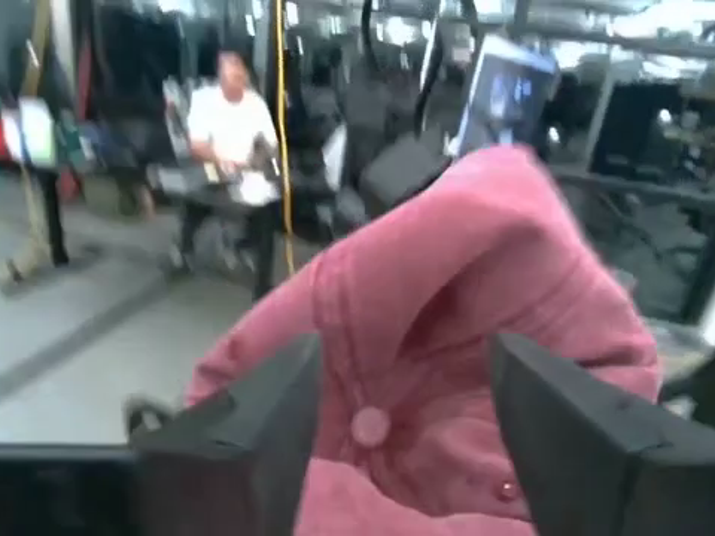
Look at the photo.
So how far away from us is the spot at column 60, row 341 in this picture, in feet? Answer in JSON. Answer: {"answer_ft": 7.3}
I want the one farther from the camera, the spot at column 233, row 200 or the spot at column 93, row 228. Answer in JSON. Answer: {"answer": "spot at column 93, row 228"}
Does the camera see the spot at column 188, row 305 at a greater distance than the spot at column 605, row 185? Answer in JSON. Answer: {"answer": false}
